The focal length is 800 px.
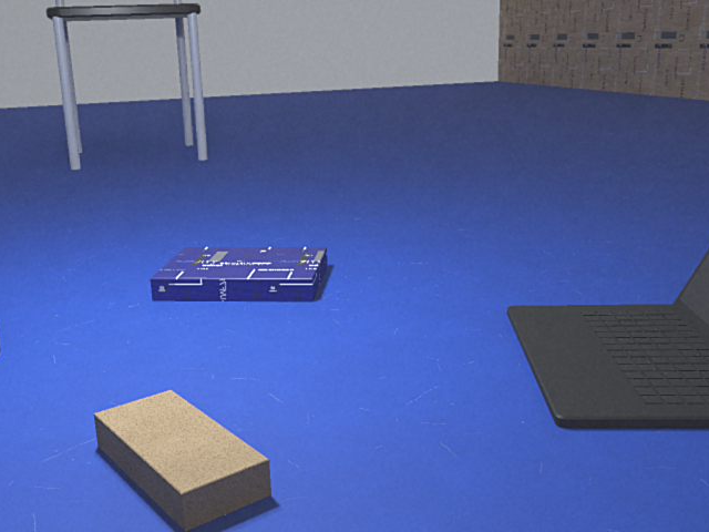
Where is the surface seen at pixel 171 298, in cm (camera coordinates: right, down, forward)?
(-26.1, 4.7, 113.6)

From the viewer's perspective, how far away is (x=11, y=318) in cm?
108.2

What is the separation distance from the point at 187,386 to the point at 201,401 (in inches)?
1.75

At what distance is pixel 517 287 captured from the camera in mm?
1161

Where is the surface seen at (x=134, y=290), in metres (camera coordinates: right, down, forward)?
(-0.329, 0.037, 1.189)

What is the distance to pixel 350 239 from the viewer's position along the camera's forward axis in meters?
1.45

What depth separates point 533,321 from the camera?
3.247 ft

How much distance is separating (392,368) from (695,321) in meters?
0.38

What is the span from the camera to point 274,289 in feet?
3.67

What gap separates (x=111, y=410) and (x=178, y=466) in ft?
0.43

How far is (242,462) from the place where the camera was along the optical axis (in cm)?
63.5

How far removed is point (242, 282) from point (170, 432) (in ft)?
1.48

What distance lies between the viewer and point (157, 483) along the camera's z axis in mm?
629

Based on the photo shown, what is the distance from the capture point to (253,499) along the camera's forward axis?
638 millimetres

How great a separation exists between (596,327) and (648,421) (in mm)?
231

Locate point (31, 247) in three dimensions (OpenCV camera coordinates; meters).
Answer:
(-0.595, -0.034, 1.459)

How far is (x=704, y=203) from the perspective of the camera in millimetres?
1668
